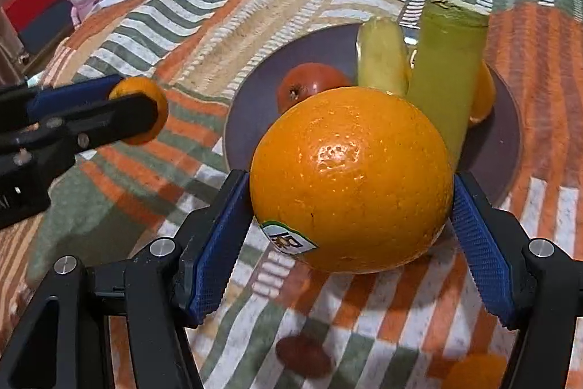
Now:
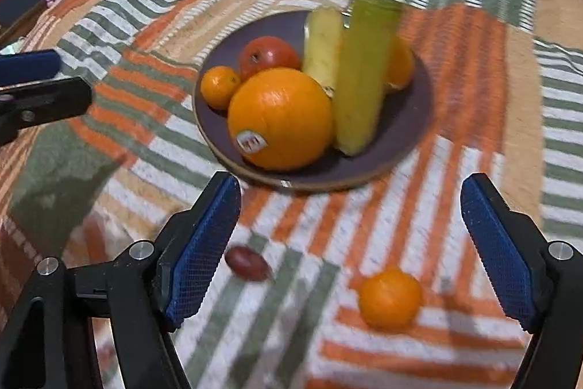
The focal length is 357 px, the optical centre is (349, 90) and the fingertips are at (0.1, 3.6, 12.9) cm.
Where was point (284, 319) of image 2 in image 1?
out of view
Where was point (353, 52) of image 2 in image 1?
[431, 82]
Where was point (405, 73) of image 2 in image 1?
[487, 98]
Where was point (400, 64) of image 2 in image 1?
[484, 91]
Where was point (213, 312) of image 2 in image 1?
out of view
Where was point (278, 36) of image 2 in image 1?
[324, 61]
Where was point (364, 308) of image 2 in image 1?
out of view
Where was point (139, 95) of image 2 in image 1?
[162, 139]
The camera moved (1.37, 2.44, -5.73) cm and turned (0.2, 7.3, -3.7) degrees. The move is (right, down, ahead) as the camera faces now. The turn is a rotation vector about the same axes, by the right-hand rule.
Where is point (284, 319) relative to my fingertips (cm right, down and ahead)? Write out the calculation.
Same point in image 1: out of view, so can't triangulate
Estimated depth ≈ 17.3 cm
Right of the camera ≈ -3.8 cm
Down from the camera ≈ 13.3 cm
Offset = (right, down, depth) − fingertips = (-3.8, 13.3, 17.3) − (0.1, 3.6, 12.9) = (-3.9, 9.7, 4.4) cm
Would the fingertips close on that exact spot? no
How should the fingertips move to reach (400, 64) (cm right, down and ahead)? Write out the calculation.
Same point in image 1: (484, 91)
Lens distortion: small
Without the rotation = (484, 91) rotated by (-0.2, -7.3, 3.7) degrees = (434, 99)
Disparity in y = 99 − 64 = 35 px
Pixels from centre = 99 − 90 = 9 px
Depth = (focal length × move down − pixels from centre × move ahead) / disparity = (357 × 2.44 − 9 × (-5.73)) / 35 = (871.08 − (-51.57)) / 35 = 922.65 / 35 = 26.4 cm
Right of the camera = (x − centre x) × depth / focal length = (400 − 349) × 26.4 / 357 = 3.8 cm
Down from the camera = (y − centre y) × depth / focal length = (64 − 90) × 26.4 / 357 = -1.9 cm
Offset = (right, down, depth) − fingertips = (3.8, -1.9, 26.4) − (0.1, 3.6, 12.9) = (3.7, -5.5, 13.5) cm
Would the fingertips close on that exact spot? no
